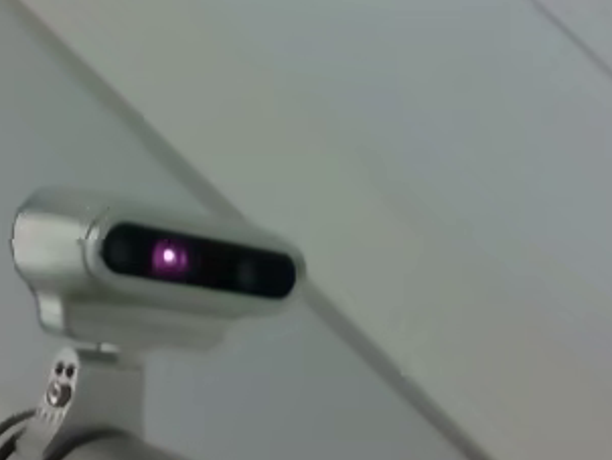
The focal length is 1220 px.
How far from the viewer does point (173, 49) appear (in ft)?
3.54

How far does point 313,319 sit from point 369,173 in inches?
17.00

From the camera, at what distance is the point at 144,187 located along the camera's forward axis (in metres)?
1.36

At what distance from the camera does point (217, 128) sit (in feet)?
3.78

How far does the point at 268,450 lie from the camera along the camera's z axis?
137.2cm

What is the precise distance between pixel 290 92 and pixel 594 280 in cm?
28.4

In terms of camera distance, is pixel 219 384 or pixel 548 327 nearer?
pixel 548 327

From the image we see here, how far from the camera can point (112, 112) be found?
1348 millimetres

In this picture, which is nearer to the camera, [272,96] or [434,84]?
[434,84]

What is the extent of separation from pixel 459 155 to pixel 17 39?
0.67 metres

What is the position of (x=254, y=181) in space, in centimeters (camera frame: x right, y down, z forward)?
(-5.1, -4.8, 119.7)

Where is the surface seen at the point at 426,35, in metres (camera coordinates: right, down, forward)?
(0.074, -0.120, 0.754)

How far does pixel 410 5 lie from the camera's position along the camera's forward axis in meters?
0.74

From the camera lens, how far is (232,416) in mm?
1369

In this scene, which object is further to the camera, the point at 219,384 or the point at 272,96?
the point at 219,384

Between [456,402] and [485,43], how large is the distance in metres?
0.61

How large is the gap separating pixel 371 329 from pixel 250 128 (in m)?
0.29

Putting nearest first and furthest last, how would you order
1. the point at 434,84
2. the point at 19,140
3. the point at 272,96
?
1. the point at 434,84
2. the point at 272,96
3. the point at 19,140

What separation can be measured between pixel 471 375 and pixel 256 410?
300 millimetres

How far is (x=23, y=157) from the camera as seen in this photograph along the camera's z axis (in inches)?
53.04

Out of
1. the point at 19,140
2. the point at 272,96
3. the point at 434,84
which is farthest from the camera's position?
the point at 19,140

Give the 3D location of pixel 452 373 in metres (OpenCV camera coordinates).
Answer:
(0.143, 0.140, 1.201)

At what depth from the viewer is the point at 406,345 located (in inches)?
48.53
